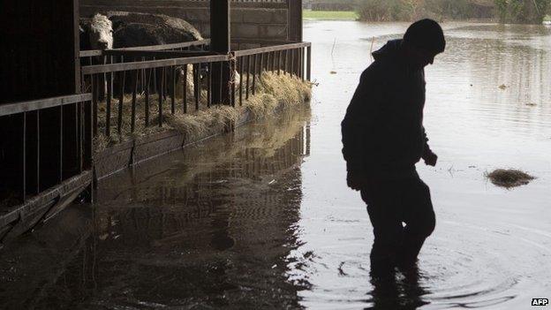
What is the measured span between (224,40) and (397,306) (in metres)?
9.34

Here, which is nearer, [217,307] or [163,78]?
[217,307]

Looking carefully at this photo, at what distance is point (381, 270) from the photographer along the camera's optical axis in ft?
22.7

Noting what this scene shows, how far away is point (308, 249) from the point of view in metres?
7.82

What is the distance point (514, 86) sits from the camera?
2394 cm

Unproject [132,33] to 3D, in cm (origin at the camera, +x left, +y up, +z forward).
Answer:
(265, 226, 1944)

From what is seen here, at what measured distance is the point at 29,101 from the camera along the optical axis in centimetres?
808

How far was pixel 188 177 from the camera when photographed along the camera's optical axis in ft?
36.6

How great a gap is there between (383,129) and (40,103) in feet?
10.1

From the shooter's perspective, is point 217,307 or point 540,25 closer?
point 217,307

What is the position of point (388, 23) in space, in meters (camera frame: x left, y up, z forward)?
(-7.17, 8.31, 66.06)

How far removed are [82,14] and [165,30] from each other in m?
5.06

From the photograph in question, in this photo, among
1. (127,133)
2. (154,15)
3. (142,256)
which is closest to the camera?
(142,256)

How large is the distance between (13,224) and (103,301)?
159cm

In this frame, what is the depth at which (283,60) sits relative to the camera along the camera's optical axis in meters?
20.3

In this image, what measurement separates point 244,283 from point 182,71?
444 inches

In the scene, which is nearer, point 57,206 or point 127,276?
point 127,276

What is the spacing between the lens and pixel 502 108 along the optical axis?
19.1m

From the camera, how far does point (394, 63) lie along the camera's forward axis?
6547 mm

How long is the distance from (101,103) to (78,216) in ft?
21.6

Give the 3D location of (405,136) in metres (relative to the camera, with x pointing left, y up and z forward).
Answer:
(-0.82, 0.12, 6.62)

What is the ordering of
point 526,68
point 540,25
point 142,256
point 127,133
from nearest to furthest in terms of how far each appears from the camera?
point 142,256 → point 127,133 → point 526,68 → point 540,25

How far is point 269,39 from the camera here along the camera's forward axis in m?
24.1
